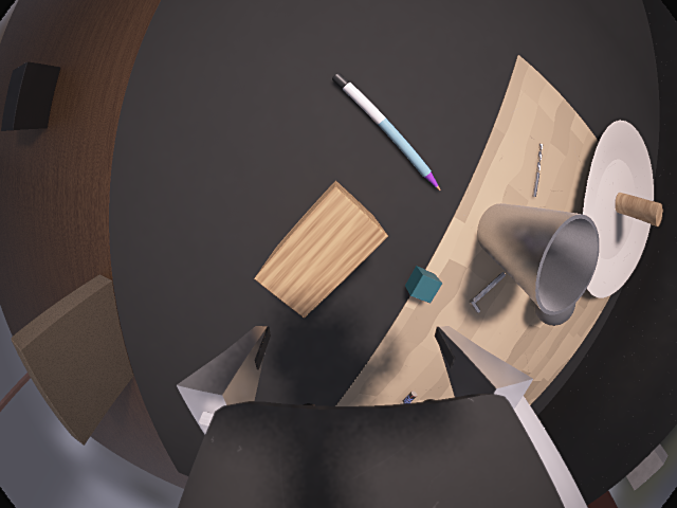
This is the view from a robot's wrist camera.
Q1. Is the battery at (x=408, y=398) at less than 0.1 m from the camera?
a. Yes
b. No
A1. b.

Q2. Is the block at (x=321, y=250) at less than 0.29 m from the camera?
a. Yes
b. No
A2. a.

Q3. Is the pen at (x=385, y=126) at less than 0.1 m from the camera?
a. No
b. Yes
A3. a.

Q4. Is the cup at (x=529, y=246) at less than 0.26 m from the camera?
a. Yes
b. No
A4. a.

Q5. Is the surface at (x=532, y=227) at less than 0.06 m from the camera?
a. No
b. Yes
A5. a.

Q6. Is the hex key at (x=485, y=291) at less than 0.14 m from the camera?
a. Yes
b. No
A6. b.

